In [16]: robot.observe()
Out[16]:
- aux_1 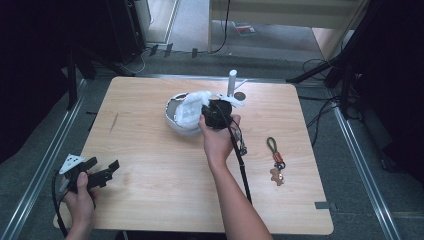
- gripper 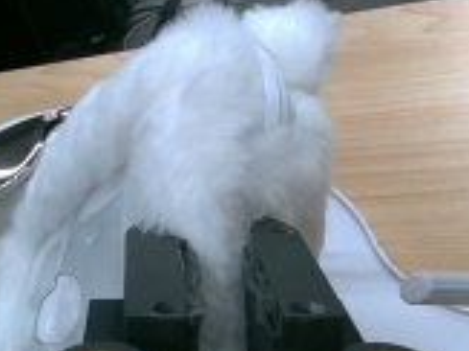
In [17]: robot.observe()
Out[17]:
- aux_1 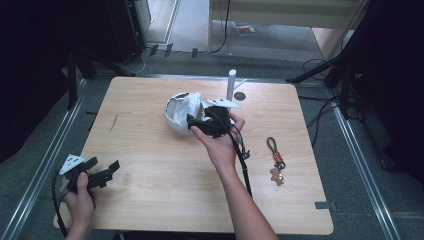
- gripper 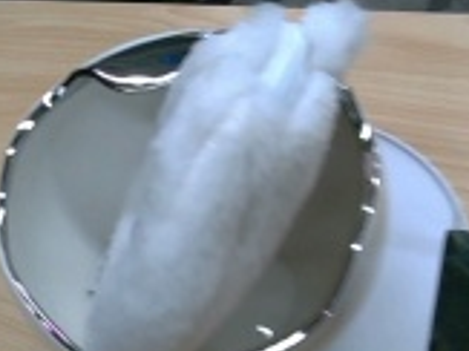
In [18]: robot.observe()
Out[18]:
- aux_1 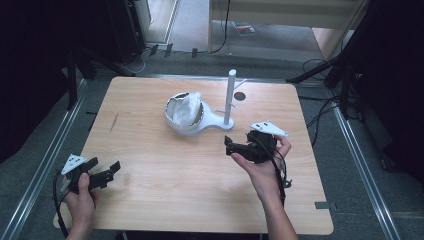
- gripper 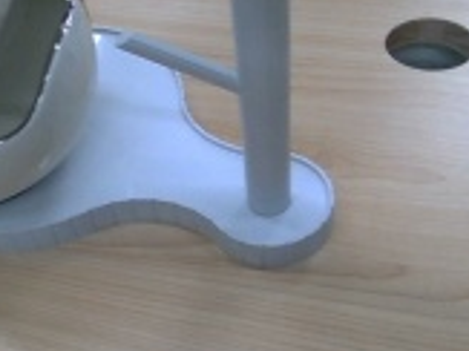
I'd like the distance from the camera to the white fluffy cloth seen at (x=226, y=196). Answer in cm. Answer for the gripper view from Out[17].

14.2

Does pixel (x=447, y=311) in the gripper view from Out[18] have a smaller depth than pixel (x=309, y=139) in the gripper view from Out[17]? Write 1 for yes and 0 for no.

0

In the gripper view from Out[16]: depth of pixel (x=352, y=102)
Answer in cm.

33.1

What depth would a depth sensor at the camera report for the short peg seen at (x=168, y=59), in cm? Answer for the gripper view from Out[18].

22.7

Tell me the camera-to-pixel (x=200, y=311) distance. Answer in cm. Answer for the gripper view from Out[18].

26.8

